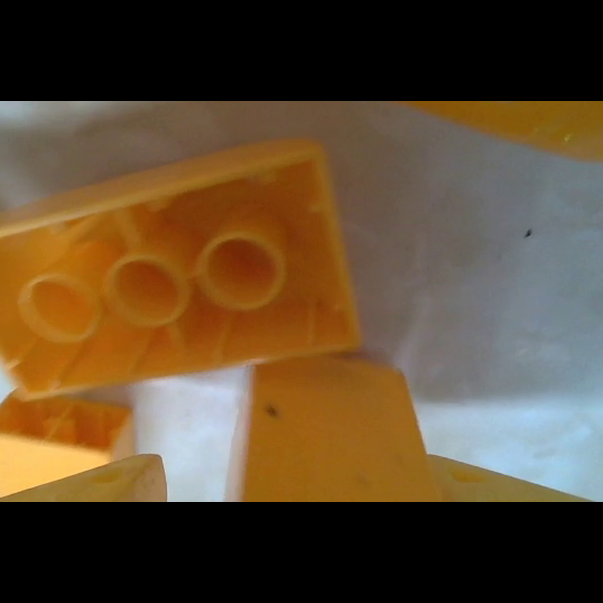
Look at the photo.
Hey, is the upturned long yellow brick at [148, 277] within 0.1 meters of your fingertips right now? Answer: yes
